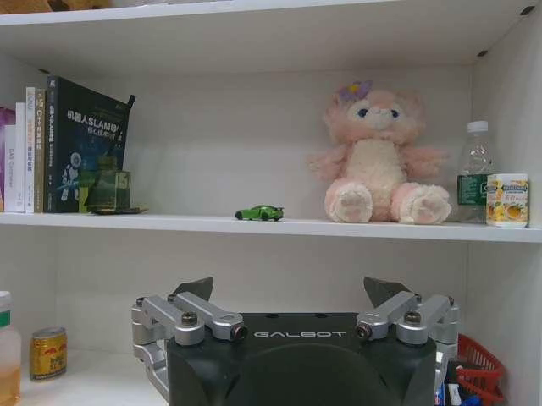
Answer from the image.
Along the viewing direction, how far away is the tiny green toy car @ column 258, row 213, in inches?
20.5 inches
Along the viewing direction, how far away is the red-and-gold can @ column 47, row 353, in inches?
26.4 inches
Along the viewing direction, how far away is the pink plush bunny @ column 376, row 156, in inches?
22.9 inches
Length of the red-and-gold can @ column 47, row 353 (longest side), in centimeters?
9.7 centimeters
